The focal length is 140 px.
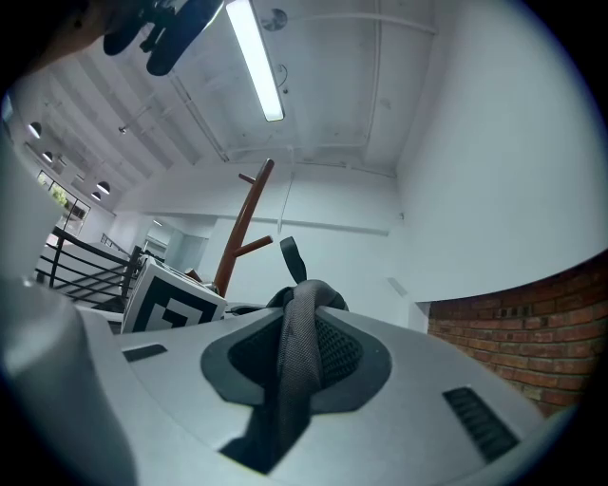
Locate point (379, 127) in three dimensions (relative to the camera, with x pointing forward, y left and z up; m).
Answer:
(1.310, -0.914, 1.275)

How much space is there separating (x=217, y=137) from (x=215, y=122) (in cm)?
30.3

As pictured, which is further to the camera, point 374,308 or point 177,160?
point 177,160

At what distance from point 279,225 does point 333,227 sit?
25.56 inches

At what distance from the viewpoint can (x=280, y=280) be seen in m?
1.493

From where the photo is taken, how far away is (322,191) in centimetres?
182.7

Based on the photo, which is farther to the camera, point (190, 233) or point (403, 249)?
point (190, 233)

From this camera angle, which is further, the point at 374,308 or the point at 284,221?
the point at 284,221

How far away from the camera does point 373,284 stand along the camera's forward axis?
1314 millimetres

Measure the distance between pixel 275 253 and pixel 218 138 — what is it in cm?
242.9

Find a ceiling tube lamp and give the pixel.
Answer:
(254, 59)

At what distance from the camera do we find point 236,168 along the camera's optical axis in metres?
2.371

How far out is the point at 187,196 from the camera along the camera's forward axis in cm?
235.4

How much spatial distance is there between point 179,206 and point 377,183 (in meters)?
3.445

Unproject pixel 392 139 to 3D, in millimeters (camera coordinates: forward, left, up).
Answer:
(1368, -1113, 1191)

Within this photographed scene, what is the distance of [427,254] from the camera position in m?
0.985

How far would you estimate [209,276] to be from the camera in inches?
63.85

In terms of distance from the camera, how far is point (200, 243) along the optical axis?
13.063ft
